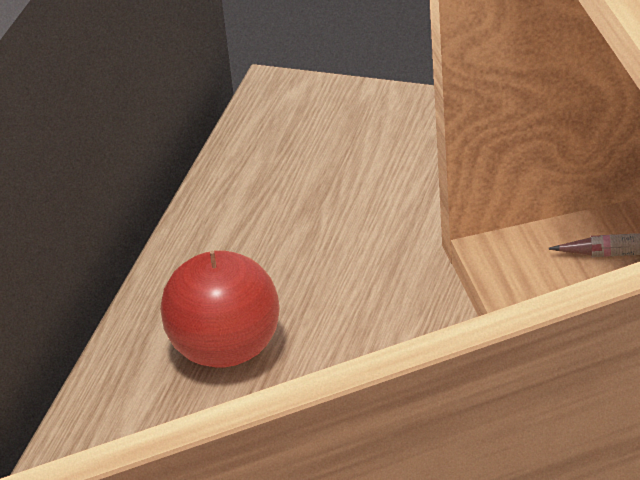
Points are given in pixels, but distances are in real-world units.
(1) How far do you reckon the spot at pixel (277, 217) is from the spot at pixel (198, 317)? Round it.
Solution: ~6 in
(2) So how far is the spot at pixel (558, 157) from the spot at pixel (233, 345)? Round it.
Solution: ~8 in
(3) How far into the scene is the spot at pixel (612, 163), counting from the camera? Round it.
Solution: ~46 in
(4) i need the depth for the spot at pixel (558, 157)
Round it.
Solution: ~46 in
